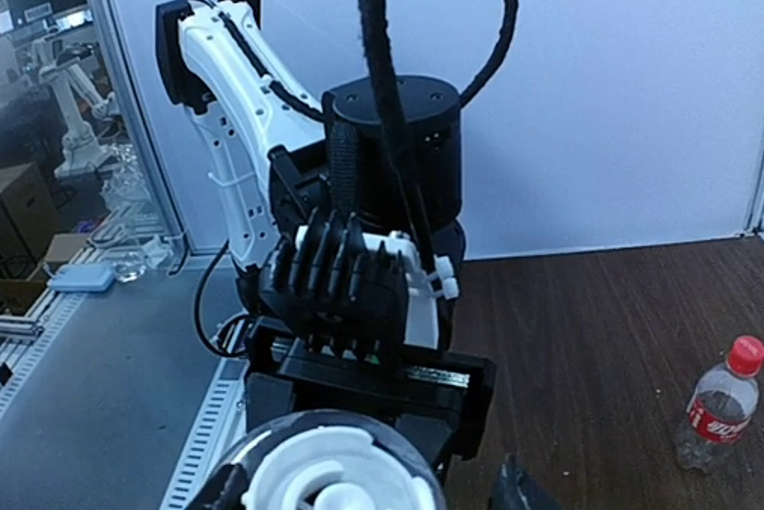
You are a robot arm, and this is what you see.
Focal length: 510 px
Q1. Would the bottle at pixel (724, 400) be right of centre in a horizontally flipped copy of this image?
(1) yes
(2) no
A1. (2) no

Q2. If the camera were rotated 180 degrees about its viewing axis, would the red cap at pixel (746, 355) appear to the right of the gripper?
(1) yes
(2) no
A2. (2) no

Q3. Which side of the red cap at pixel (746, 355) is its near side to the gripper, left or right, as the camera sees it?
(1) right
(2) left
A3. (2) left

